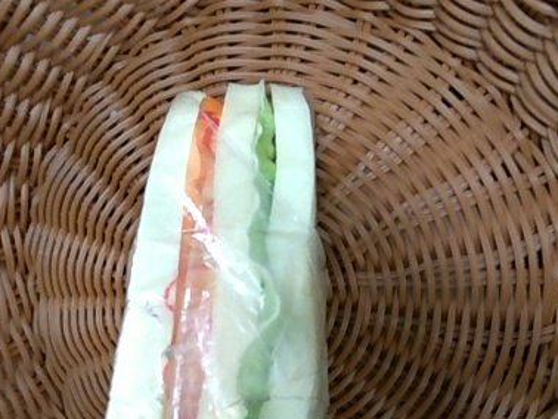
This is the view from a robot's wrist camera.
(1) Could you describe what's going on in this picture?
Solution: A wrapped sandwich with pale bread and orange and green fillings lies on a brown woven wicker surface. The clear wrapping catches the light, and the lower end of the sandwich runs out of view.
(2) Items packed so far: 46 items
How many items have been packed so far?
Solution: So far, 46 items have been packed.
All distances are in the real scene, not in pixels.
(3) Please compute the straight-line distance between the spot at pixel (427, 363) and the spot at pixel (191, 378).
Solution: 11.0 cm
(4) How much is the distance from the sandwich near (217, 384) to the spot at pixel (477, 344)?
Solution: 11.1 cm
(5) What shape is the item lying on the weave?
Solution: It is long and narrow, with straight layers running side by side.
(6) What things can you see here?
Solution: A wrapped sandwich and a wicker basket.
